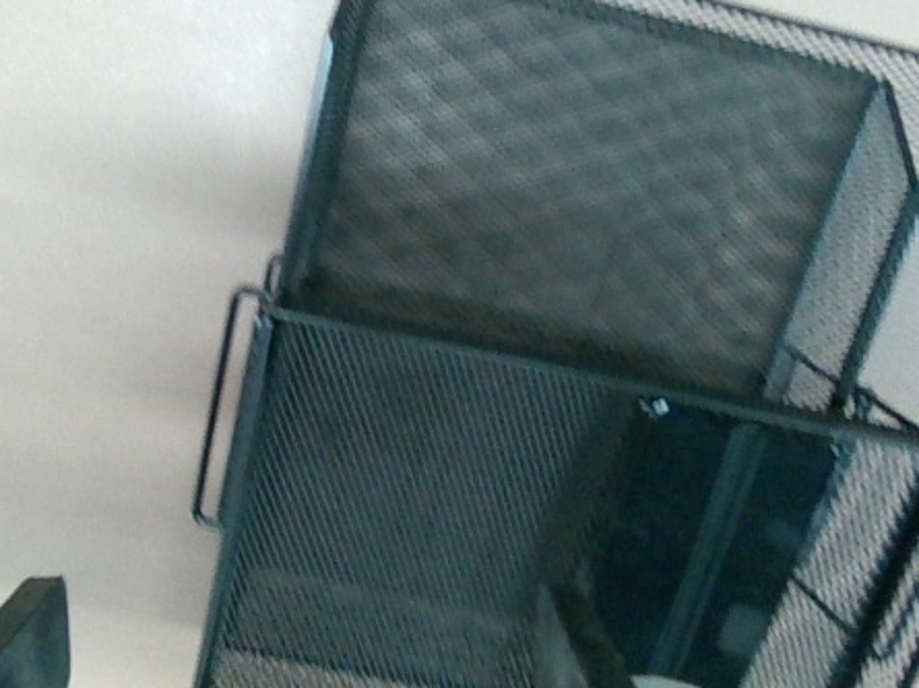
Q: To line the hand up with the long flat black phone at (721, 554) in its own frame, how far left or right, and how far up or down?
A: Right 13.9 centimetres / down 4.1 centimetres.
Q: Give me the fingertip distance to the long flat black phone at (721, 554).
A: Approximately 18.4 centimetres.
